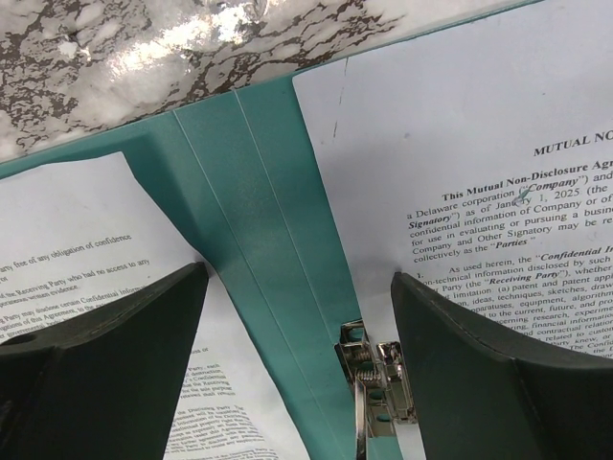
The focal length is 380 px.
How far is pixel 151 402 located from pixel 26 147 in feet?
0.31

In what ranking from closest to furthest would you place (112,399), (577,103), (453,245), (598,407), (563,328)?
(598,407) < (112,399) < (577,103) < (453,245) < (563,328)

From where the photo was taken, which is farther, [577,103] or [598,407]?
[577,103]

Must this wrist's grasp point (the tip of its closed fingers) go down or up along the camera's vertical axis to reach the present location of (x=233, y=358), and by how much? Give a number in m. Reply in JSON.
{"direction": "down", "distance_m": 0.042}

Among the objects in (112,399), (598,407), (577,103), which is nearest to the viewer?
(598,407)

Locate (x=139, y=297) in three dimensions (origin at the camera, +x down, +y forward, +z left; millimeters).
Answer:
(19, 115, 52)

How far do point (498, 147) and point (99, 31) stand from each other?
12.4 cm

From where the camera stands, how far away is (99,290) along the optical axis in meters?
0.16

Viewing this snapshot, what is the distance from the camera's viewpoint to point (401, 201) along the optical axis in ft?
0.43

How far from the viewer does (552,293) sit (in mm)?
150

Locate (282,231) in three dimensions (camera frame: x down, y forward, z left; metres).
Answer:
(-0.001, 0.140, 0.010)

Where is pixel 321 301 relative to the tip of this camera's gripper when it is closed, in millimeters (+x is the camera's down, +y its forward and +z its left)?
(9, 9, -12)

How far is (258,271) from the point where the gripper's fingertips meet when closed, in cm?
1.5

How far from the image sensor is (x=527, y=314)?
157mm

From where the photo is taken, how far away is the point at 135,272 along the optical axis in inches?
6.08

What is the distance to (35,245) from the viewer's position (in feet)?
0.49

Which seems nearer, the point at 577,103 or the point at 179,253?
the point at 577,103

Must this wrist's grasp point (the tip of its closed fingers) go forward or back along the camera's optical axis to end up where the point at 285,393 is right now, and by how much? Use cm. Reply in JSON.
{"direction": "forward", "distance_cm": 4.8}

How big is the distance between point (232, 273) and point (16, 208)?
84mm

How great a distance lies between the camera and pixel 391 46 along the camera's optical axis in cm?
10.4

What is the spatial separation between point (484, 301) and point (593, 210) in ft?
0.17

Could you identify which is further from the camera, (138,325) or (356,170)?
(356,170)

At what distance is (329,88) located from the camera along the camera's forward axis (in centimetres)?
11.1

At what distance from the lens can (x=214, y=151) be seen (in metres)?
0.12

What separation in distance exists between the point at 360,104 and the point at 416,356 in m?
0.08

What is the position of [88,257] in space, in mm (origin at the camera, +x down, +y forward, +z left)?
(9, 151, 89)

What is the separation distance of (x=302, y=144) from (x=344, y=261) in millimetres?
49
